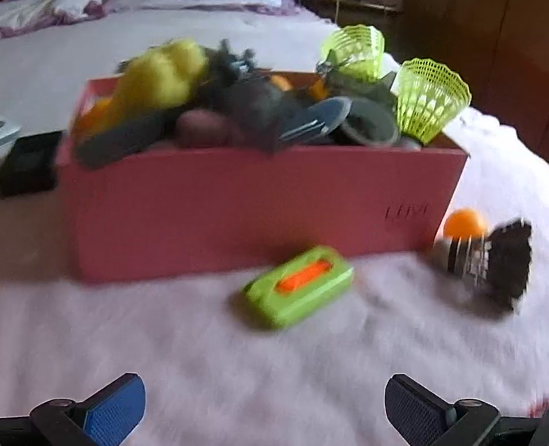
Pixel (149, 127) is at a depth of 0.23 m.
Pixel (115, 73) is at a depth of 0.65 m.
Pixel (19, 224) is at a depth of 0.30 m.
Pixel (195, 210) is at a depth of 0.25 m.
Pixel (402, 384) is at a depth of 0.12 m.
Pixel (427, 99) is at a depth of 0.29 m.
